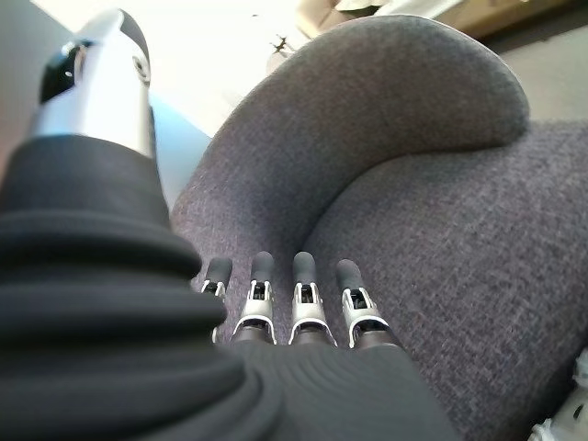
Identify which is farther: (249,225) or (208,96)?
(208,96)

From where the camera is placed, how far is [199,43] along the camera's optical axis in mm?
1609

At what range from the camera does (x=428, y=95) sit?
21.39 inches

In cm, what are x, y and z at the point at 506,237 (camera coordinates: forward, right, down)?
(39.0, 31.8, 4.8)

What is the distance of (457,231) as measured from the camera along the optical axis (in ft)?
1.47

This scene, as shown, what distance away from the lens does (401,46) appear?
52.1 centimetres

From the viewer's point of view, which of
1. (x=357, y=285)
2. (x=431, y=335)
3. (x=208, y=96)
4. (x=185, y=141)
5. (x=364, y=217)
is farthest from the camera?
(x=208, y=96)

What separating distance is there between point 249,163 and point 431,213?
0.50 m

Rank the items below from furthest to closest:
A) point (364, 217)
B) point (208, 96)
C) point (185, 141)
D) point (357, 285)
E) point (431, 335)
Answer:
point (208, 96), point (185, 141), point (364, 217), point (431, 335), point (357, 285)

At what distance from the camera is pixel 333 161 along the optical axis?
0.83 metres

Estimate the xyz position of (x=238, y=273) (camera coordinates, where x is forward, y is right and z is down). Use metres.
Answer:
(0.633, -0.075, 0.159)

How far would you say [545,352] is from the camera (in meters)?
0.32

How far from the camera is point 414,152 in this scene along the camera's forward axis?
0.67 meters

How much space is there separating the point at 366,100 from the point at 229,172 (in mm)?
410

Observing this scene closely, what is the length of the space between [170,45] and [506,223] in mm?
1656

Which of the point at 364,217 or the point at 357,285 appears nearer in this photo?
the point at 357,285

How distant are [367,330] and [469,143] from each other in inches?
22.61

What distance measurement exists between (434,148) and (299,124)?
34.9cm

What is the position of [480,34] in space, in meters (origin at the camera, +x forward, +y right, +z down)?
(1.305, 0.941, -0.757)

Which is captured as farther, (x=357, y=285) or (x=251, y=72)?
(x=251, y=72)

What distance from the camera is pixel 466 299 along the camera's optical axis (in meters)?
0.38

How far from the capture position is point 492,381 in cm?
32.5

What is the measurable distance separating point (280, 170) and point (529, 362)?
65.0 cm
